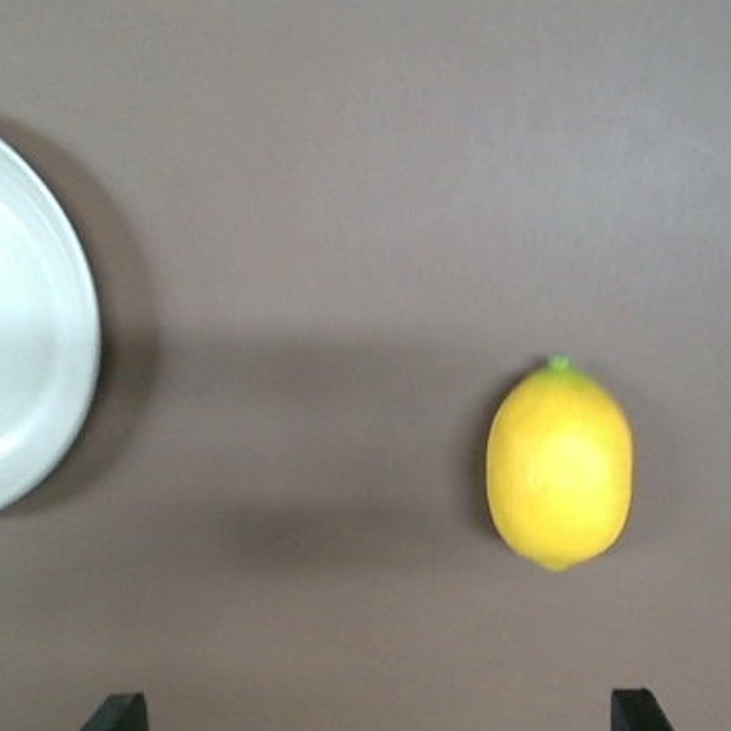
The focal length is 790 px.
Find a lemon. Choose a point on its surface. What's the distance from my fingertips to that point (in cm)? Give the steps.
Where the fingertips would meet: pixel (381, 701), depth ≈ 16.4 cm
Lemon: pixel (561, 433), depth ≈ 31.1 cm
Forward = object depth − fingertip depth = 31.1 − 16.4 = 14.7 cm
Right of the fingertips ≈ 6.1 cm
Down from the fingertips ≈ -5.3 cm
Total distance = √(forward² + right² + down²) = √(14.7² + 6.1² + (-5.3)²) = 16.8 cm
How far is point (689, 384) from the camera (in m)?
0.366
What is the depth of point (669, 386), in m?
0.366
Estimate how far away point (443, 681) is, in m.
0.400
